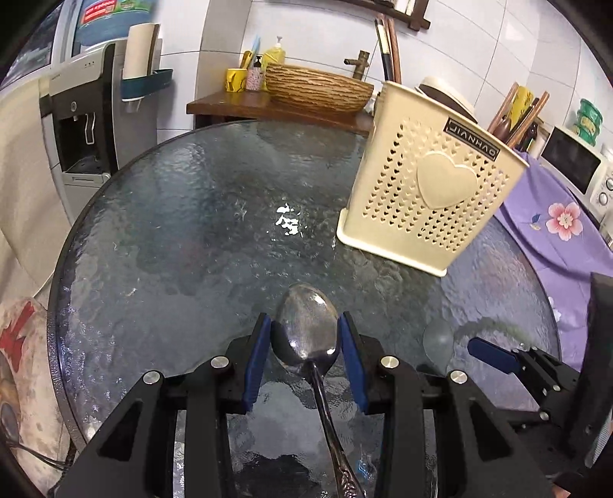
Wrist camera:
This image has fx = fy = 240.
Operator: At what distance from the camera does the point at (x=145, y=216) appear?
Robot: The point at (x=145, y=216) sits about 0.201 m away.
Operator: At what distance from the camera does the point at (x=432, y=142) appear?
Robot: The point at (x=432, y=142) sits about 0.141 m away.
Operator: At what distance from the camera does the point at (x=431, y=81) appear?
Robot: The point at (x=431, y=81) sits about 0.658 m away.
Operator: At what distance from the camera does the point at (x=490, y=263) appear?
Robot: The point at (x=490, y=263) sits about 0.287 m away.
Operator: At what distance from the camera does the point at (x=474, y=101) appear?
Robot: The point at (x=474, y=101) sits about 0.775 m away.
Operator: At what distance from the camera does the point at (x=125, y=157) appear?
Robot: The point at (x=125, y=157) sits about 0.534 m away.
